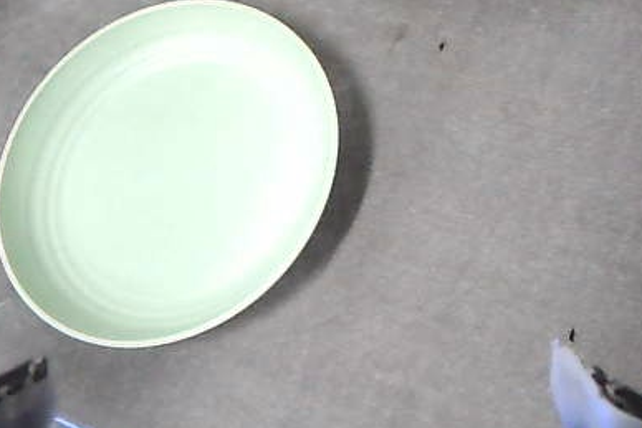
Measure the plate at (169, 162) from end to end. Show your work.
Real size ≈ 19.5 cm
Endpoints: (31, 307), (300, 38)
Size in pixels = sqrt((300 - 31)^2 + (307 - 38)^2) = 380 px
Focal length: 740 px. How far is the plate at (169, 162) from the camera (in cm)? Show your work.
Distance = focal length * real size / size in pixels = 740 * 19.5 / 380 = 38.0 cm
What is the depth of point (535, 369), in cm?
32.6
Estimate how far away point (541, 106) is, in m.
0.363
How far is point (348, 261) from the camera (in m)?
0.365
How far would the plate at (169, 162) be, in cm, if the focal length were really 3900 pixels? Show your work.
Distance = focal length * real size / size in pixels = 3900 * 19.5 / 380 = 200.1 cm
